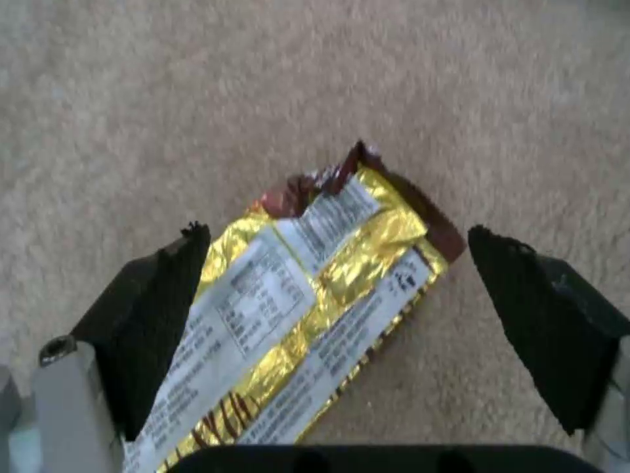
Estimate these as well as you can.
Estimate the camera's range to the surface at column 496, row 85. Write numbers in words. Sixteen centimetres.
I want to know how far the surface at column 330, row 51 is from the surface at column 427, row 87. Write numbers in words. Five centimetres.
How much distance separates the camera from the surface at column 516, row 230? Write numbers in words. Fourteen centimetres.
